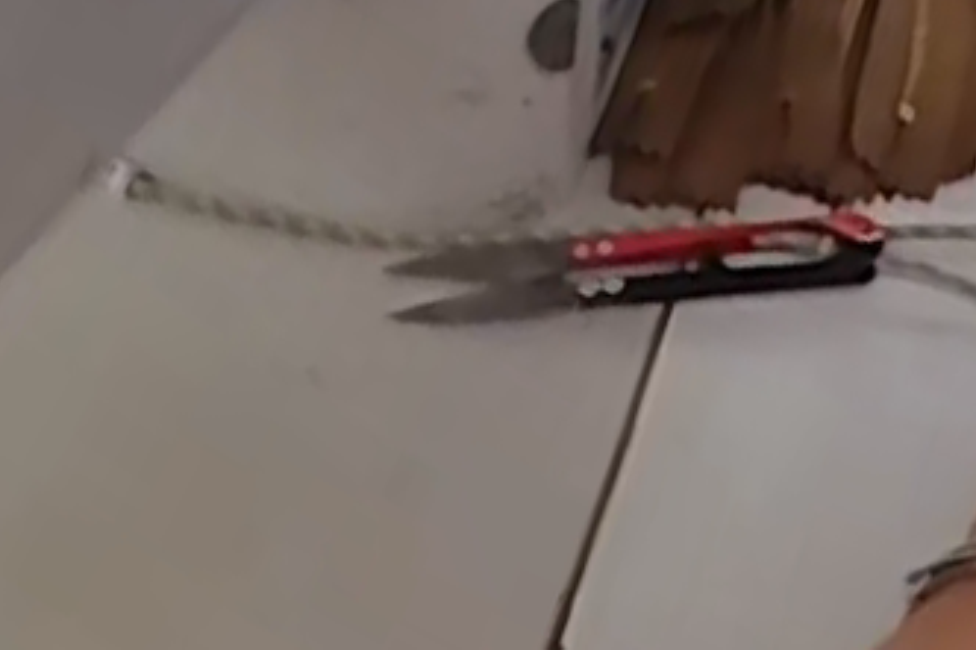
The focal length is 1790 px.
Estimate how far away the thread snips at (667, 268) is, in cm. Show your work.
Edge pixels: (393, 275), (884, 228)
Real size: about 10.8 cm
Size in the image = sqrt((884 - 393)^2 + (275 - 228)^2) = 493 px
Depth = focal length * real size / size in the image = 1790 * 10.8 / 493 = 39.2 cm
